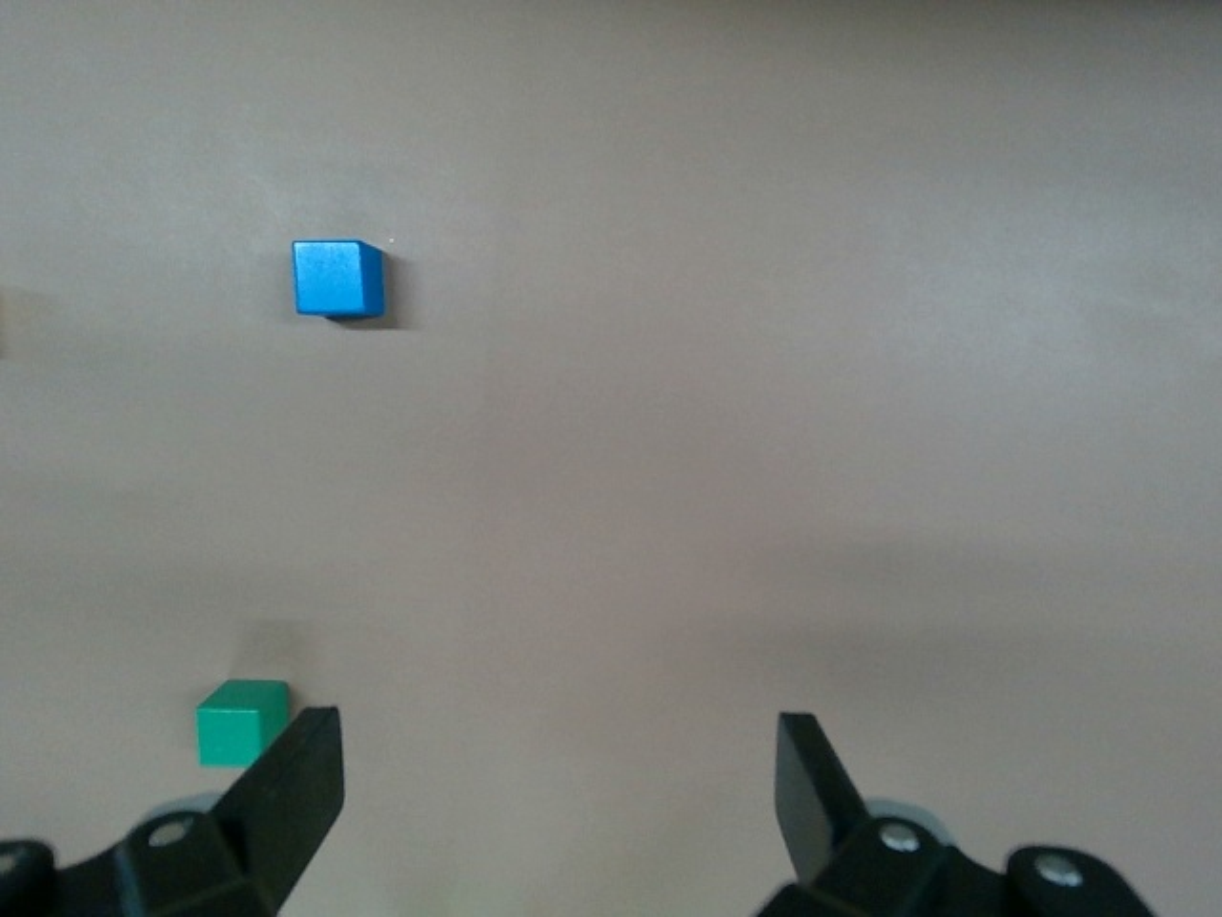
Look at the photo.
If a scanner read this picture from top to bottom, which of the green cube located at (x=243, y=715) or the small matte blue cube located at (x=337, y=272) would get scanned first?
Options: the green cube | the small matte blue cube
the small matte blue cube
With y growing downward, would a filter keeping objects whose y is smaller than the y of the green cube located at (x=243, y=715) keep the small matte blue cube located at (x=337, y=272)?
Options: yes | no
yes
